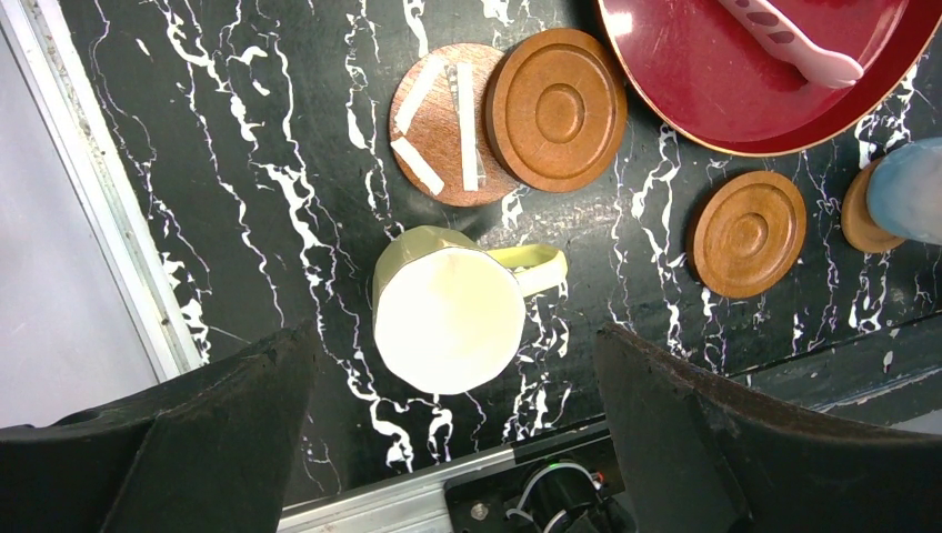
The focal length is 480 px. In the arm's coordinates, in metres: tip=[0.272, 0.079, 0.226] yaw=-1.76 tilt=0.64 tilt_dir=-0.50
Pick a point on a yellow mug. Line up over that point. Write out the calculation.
Yellow mug: pixel (452, 288)
Spot straight below the gripper: (411, 250)
Error right in the image ≈ 0.020 m
Error up in the image ≈ -0.020 m
Image right, in the arm's axes = (cos(yaw), sin(yaw)) = (cos(-1.76), sin(-1.76)) = (-0.188, -0.982)
Image up, in the arm's axes = (-sin(yaw), cos(yaw)) = (0.982, -0.188)
Move = error right * image right + error up * image up = 0.020 * (-0.188, -0.982) + (-0.020) * (0.982, -0.188) = (-0.023, -0.016) m
Goal = tip + move = (0.272, 0.079) + (-0.023, -0.016) = (0.249, 0.063) m
Distance to move = sqrt((-0.023)^2 + (-0.016)^2) = 0.028 m
Lined up before moving (within 0.02 m)? 0.028 >= 0.02, so no
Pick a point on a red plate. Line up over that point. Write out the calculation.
Red plate: pixel (734, 97)
Spot straight below the gripper: (411, 250)
Error right in the image ≈ 0.267 m
Error up in the image ≈ 0.088 m
Image right, in the arm's axes = (cos(yaw), sin(yaw)) = (cos(-1.76), sin(-1.76)) = (-0.188, -0.982)
Image up, in the arm's axes = (-sin(yaw), cos(yaw)) = (0.982, -0.188)
Move = error right * image right + error up * image up = 0.267 * (-0.188, -0.982) + 0.088 * (0.982, -0.188) = (0.036, -0.279) m
Goal = tip + move = (0.272, 0.079) + (0.036, -0.279) = (0.308, -0.200) m
Distance to move = sqrt(0.036^2 + (-0.279)^2) = 0.281 m
Lined up before moving (within 0.02 m)? 0.281 >= 0.02, so no
